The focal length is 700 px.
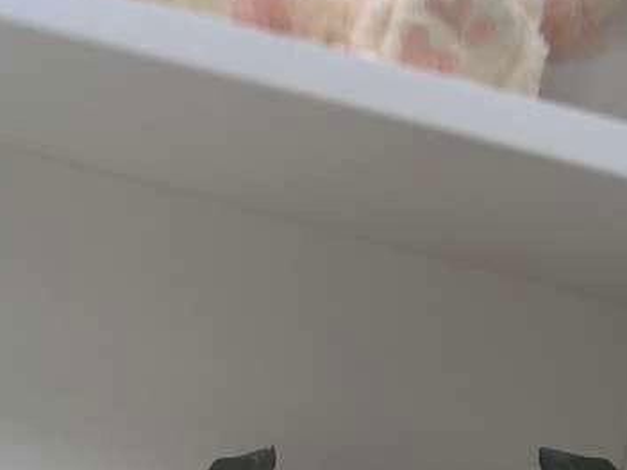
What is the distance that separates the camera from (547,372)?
439 millimetres

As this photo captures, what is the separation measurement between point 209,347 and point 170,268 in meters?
0.058

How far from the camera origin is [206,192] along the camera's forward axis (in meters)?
0.455

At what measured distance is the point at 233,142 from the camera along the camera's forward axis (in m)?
0.315

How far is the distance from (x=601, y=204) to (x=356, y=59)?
10.6cm

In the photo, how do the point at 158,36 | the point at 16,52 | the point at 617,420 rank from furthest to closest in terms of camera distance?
the point at 617,420, the point at 16,52, the point at 158,36

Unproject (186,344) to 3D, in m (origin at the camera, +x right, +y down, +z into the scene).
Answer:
(-0.081, 0.071, 0.459)

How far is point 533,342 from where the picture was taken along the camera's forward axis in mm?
442

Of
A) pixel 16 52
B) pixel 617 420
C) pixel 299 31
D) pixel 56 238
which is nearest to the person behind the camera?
pixel 16 52

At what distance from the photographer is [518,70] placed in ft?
0.814

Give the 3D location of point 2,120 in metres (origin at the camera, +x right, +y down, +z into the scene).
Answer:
(-0.171, -0.062, 0.410)

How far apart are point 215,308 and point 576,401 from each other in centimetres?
24.3

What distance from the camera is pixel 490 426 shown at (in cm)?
43.6

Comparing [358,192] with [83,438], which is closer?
[358,192]

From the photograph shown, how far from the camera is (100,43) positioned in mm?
240

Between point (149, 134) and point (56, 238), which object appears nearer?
point (149, 134)

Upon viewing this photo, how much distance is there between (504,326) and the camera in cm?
44.5

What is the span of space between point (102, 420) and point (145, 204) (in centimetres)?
14.4

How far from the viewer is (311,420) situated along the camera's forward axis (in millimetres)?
445

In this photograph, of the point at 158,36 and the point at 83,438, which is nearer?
the point at 158,36

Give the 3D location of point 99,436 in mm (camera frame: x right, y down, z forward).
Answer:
(-138, 131, 453)

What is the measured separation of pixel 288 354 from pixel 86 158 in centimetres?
17.4

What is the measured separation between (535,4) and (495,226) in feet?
0.365
